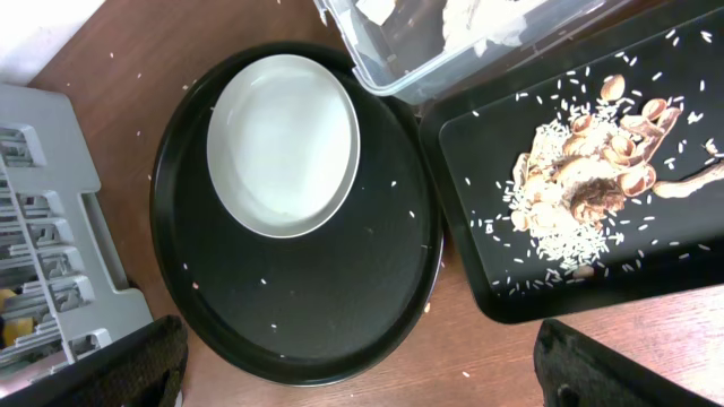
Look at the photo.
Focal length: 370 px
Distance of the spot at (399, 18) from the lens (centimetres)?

34.3 centimetres.

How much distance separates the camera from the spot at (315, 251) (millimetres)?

391 millimetres.

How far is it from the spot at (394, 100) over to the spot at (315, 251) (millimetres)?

175 millimetres.

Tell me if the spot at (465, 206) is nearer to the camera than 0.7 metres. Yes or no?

Yes.

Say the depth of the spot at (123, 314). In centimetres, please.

47.0 centimetres.

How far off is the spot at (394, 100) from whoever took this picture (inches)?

13.1 inches.

